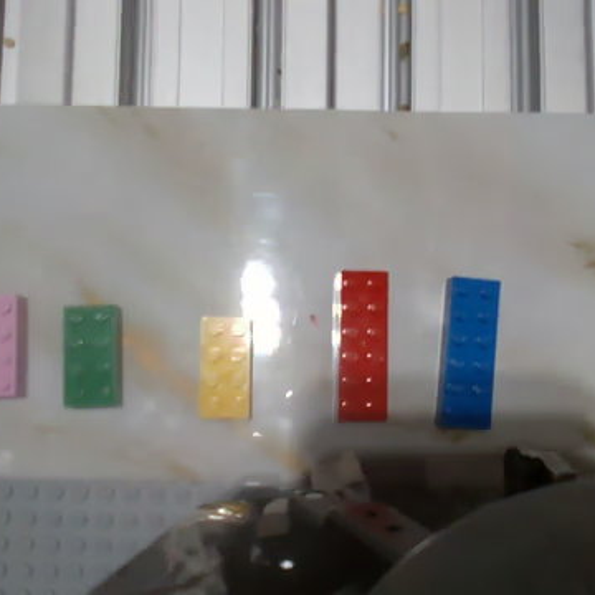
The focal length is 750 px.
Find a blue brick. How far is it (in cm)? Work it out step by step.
Pixel: (470, 306)
Edge pixels: (463, 426), (473, 280)
Apparent span = √((473 − 463)² + (426 − 280)²) = 146 px
True span ≈ 4.8 cm
Distance = focal length × true span ÷ apparent span = 750 × 4.8 ÷ 146 = 24.7 cm
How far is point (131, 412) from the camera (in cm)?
24.5
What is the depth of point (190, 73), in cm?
26.0
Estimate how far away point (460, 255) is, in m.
0.254
